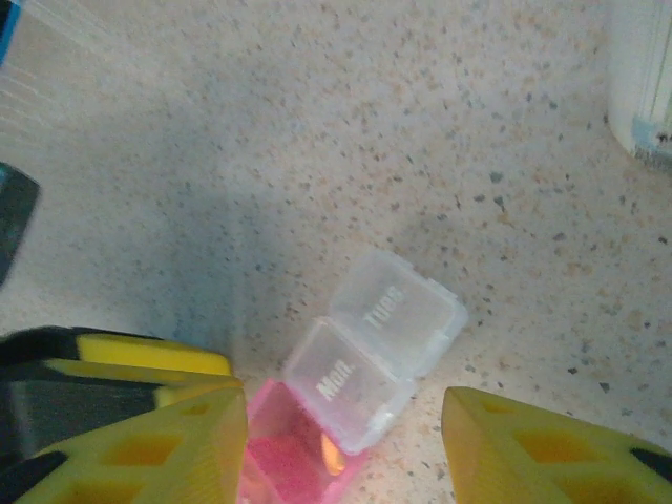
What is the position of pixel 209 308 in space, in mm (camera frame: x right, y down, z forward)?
(-64, 26, 205)

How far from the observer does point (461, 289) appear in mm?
141

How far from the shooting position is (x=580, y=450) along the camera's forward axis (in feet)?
0.216

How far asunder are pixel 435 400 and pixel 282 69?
0.176m

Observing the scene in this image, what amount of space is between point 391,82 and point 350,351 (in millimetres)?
115

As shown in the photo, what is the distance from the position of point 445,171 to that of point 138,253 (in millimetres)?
191

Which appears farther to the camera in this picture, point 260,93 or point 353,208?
point 260,93

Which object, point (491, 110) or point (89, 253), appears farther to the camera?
point (89, 253)

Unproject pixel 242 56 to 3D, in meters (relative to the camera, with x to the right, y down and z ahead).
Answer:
(-0.055, -0.116, 0.236)

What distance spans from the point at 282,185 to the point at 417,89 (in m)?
0.074

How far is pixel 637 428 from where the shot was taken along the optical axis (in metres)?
0.108

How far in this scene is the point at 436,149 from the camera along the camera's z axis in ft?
0.515

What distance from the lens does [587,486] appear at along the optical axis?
5.7 centimetres

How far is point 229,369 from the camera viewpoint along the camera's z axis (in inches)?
7.40

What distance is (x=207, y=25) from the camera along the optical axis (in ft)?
0.865

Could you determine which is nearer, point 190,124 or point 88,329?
point 88,329

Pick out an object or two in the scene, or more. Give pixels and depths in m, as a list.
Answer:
- orange pill [332,455]: 0.143 m

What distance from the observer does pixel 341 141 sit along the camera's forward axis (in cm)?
18.3
